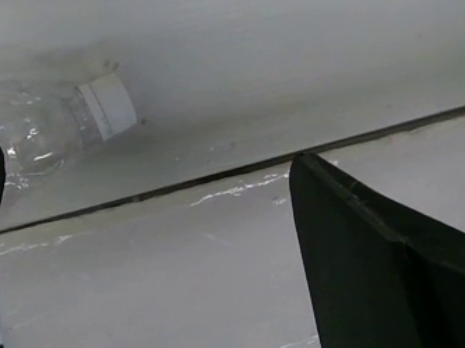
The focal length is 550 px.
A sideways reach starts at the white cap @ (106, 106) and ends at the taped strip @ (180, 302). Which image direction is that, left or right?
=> right
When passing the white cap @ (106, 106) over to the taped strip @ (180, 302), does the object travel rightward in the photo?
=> yes
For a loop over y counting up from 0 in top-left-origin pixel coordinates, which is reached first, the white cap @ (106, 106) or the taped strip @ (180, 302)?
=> the white cap
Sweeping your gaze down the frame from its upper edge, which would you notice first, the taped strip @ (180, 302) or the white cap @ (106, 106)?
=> the white cap
